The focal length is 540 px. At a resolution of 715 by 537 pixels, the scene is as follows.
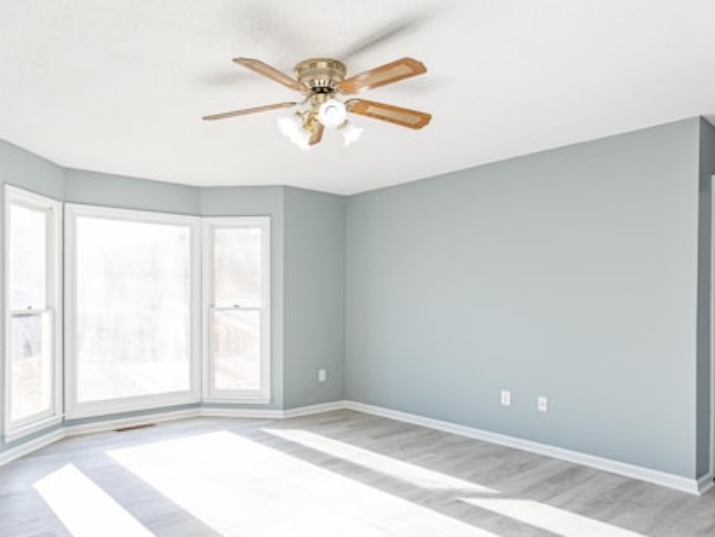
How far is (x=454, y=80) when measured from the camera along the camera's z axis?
308 cm

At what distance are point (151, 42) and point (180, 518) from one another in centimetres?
256

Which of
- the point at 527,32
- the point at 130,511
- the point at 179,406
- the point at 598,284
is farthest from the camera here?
the point at 179,406

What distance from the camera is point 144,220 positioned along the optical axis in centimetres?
528

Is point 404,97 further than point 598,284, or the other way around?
point 598,284

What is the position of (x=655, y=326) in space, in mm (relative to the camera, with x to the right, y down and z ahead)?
(2074, 415, 3969)

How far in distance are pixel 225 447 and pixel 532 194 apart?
11.0 feet

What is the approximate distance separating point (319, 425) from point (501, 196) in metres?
2.77

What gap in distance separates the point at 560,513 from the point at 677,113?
266 centimetres

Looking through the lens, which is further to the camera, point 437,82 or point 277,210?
point 277,210

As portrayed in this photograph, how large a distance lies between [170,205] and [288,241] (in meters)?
1.29

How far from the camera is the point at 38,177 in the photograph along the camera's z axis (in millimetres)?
4399

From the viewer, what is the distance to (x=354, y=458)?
4225mm

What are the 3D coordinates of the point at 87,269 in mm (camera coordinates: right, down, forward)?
(-2576, 9, 4907)

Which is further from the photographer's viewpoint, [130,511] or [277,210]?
[277,210]

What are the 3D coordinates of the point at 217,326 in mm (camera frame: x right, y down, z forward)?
(-1528, 631, 5684)

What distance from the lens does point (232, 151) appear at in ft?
14.5

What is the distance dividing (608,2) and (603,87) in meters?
1.01

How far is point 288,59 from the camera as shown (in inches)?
107

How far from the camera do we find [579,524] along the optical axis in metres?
3.13

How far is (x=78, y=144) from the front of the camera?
162 inches

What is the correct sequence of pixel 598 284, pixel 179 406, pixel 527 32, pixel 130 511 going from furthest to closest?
pixel 179 406
pixel 598 284
pixel 130 511
pixel 527 32

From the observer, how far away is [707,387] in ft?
12.9
